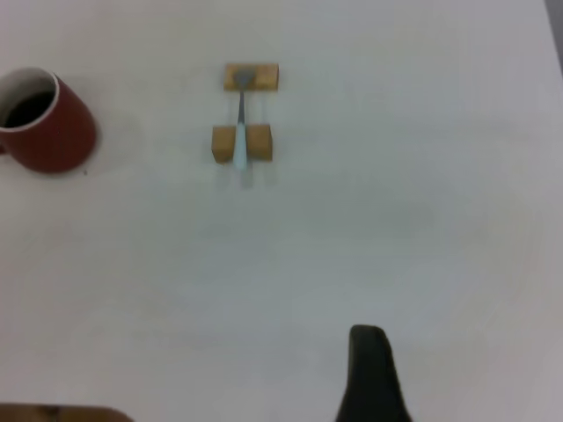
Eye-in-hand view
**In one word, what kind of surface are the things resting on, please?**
Table

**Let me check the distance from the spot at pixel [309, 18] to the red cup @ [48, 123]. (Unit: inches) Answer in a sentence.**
From the spot at pixel [309, 18] to the red cup @ [48, 123] it is 12.5 in.

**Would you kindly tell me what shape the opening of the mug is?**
Round

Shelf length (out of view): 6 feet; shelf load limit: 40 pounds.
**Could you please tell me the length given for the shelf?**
6 feet

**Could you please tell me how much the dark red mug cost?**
I'm sorry, but the photo can't show what the mug cost.

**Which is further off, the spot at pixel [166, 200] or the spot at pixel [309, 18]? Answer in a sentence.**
In terms of distance to the camera, between the spot at pixel [166, 200] and the spot at pixel [309, 18] the larger belongs to the spot at pixel [309, 18].

